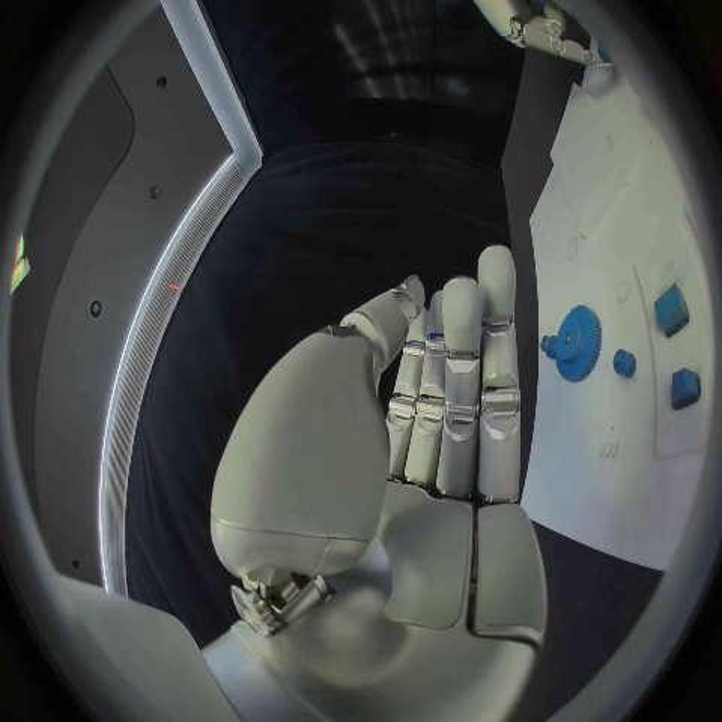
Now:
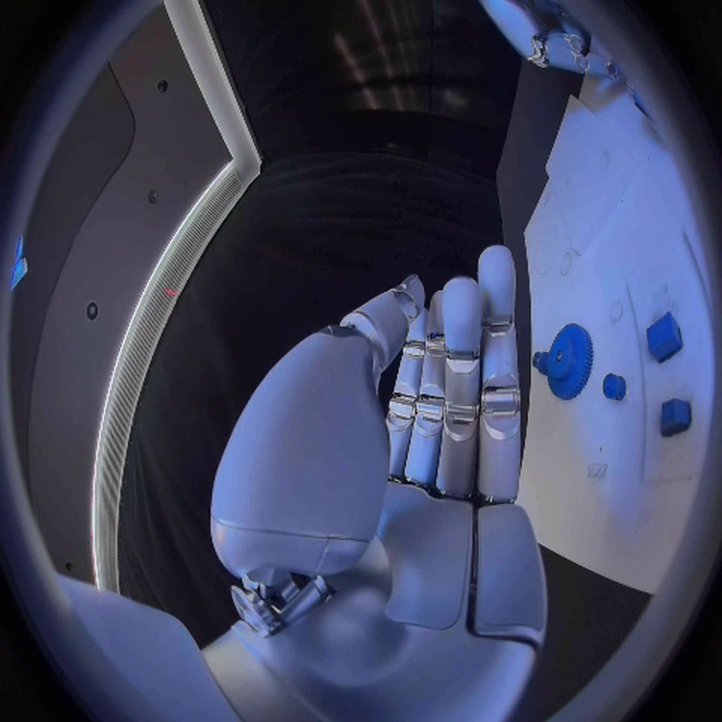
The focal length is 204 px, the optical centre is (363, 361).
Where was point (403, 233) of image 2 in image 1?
[408, 222]
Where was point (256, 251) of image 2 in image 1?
[260, 244]
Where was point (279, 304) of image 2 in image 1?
[284, 295]
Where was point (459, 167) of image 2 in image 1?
[463, 156]
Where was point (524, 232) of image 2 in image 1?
[529, 219]
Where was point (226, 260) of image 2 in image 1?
[230, 254]
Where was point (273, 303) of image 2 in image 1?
[277, 294]
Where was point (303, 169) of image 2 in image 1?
[305, 160]
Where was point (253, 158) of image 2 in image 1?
[254, 150]
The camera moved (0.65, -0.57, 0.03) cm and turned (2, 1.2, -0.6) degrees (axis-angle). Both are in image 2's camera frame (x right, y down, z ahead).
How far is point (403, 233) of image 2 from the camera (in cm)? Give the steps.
Same point in image 1: (408, 222)
Lens distortion: too large to triangulate
Depth ≈ 74.6 cm
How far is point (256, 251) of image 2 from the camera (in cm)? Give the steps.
Same point in image 1: (260, 244)
Lens distortion: too large to triangulate
Depth ≈ 90.1 cm
